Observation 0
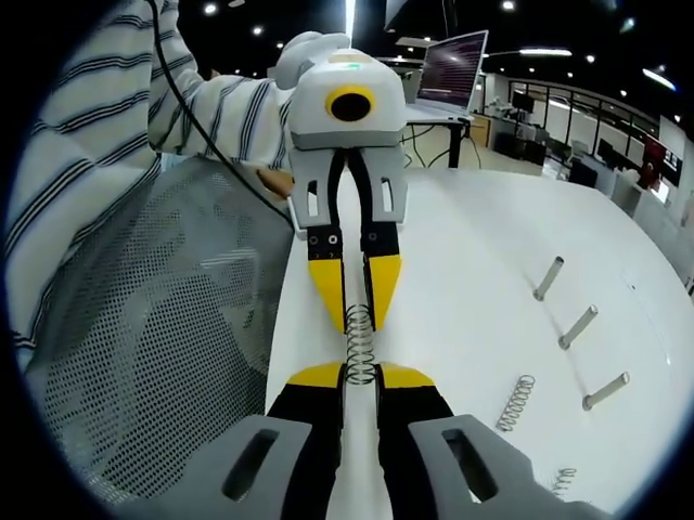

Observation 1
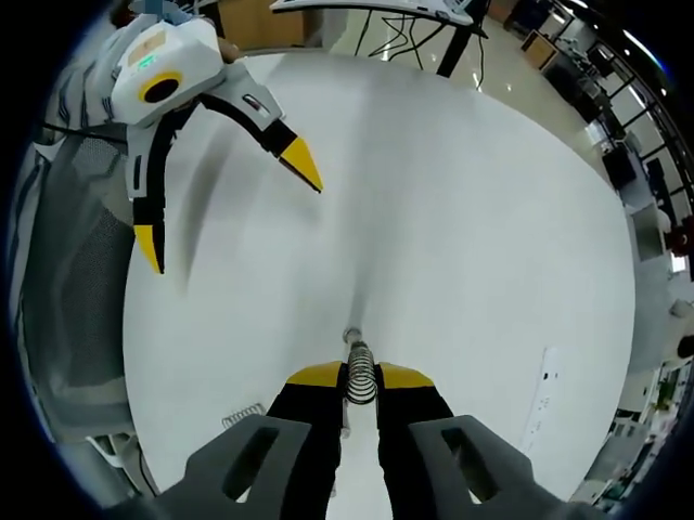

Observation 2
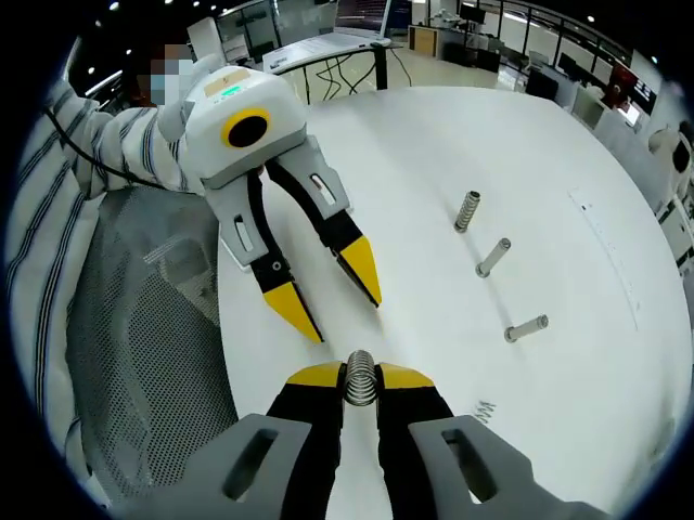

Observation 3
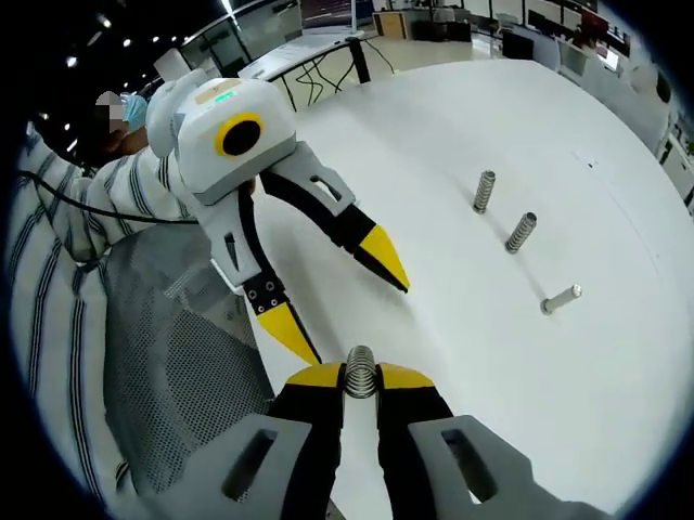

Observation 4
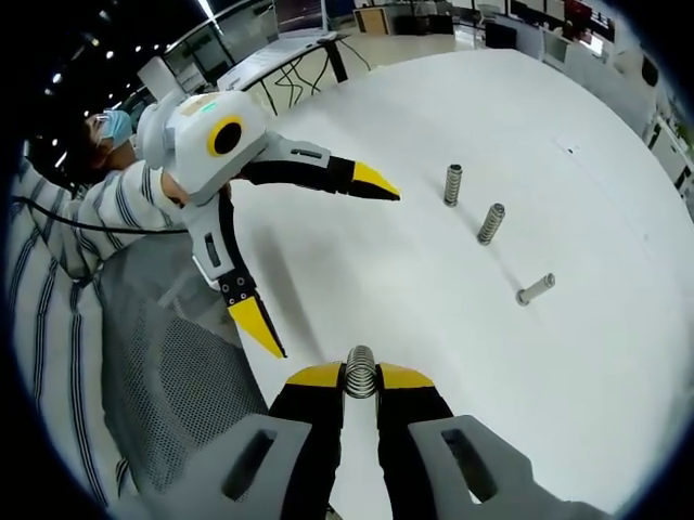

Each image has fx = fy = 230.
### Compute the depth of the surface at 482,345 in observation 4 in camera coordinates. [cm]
18.3

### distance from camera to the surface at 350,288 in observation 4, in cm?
23.5

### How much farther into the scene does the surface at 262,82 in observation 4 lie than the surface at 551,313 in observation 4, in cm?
40.5

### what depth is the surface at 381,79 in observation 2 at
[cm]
53.4

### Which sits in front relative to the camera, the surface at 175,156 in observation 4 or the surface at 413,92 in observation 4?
surface at 175,156 in observation 4

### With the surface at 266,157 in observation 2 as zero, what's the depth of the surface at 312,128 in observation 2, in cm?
25.1

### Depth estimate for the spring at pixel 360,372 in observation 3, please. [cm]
10.8

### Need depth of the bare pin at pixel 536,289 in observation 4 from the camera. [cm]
15.4

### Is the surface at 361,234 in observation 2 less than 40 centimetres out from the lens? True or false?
true

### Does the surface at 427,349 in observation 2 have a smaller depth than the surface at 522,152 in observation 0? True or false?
true

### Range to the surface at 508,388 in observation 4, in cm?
15.9

